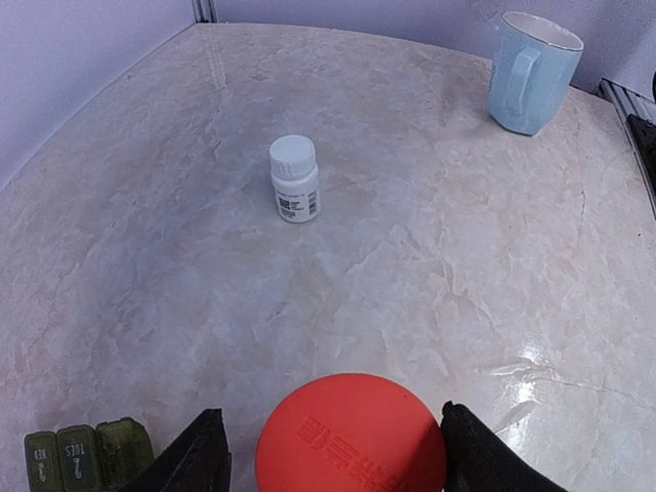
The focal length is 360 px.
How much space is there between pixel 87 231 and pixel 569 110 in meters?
0.544

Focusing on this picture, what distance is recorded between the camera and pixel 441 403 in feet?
0.615

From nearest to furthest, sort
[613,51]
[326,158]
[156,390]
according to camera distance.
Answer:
[156,390], [326,158], [613,51]

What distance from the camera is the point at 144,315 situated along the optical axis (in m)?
0.223

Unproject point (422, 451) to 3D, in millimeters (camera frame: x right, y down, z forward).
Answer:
(24, 52, 80)

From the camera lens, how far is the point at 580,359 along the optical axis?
0.194m

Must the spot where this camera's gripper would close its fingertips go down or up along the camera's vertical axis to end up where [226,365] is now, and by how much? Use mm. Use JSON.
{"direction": "down", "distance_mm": 21}

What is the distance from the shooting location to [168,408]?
18.7 centimetres

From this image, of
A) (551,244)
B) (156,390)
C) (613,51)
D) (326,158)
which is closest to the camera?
(156,390)

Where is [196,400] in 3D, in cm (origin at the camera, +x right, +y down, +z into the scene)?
(-7.8, 9.1, 19.1)

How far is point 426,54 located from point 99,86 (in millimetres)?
485

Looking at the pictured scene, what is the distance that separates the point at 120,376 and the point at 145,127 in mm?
273

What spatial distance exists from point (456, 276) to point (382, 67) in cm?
29.4

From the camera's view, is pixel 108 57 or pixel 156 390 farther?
pixel 108 57

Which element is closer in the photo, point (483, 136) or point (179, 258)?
point (179, 258)

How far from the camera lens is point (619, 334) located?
20.1 centimetres

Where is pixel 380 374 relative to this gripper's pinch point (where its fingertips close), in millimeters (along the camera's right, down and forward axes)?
(28, 23, 105)

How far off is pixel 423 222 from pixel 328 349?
0.118m

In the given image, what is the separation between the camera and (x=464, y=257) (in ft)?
0.800

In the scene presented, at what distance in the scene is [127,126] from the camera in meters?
0.354

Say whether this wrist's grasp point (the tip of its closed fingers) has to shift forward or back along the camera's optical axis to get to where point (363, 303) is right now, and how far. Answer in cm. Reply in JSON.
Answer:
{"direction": "forward", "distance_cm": 13.2}

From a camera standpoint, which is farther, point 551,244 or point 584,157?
point 584,157

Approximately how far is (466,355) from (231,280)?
16.0 cm

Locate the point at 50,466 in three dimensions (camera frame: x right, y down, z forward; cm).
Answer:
(-16.1, 12.7, 13.7)

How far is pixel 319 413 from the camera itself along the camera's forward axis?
8.8cm

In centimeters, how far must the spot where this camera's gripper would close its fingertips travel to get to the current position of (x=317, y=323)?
12.5

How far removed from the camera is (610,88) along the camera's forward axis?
16.40 inches
